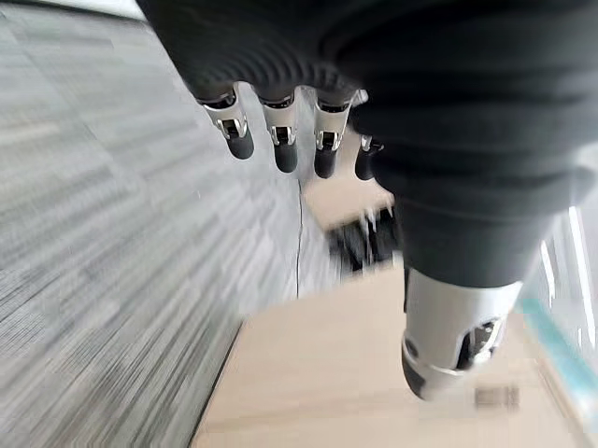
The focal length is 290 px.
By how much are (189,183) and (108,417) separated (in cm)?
78.0

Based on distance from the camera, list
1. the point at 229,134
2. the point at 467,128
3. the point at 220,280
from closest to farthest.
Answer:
the point at 467,128 → the point at 229,134 → the point at 220,280

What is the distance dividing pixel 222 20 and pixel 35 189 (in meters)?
0.841

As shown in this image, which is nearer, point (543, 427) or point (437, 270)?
point (437, 270)

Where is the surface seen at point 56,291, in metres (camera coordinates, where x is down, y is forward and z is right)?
(0.109, 0.621, -0.527)

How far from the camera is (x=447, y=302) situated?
0.214 ft

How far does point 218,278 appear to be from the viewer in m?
1.063

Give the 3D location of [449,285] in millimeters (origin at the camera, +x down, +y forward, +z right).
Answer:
(10, 63, 31)

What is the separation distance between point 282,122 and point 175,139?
115.6 cm

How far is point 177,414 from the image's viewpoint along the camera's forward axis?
74.9cm

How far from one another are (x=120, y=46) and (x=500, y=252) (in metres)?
1.437

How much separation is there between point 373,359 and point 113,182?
839 millimetres

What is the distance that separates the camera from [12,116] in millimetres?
674

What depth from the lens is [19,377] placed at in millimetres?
524

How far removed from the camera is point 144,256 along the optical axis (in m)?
0.836

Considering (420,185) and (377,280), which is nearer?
(420,185)

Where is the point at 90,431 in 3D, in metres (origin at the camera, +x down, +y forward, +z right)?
(0.385, 0.584, -0.431)

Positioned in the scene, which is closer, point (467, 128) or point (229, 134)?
point (467, 128)

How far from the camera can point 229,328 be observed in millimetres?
1018

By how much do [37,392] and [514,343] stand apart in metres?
0.861

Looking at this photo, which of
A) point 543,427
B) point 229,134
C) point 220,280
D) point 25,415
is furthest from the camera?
point 220,280

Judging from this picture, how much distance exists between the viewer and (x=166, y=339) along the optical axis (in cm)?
80.2

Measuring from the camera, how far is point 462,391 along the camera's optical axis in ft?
1.575
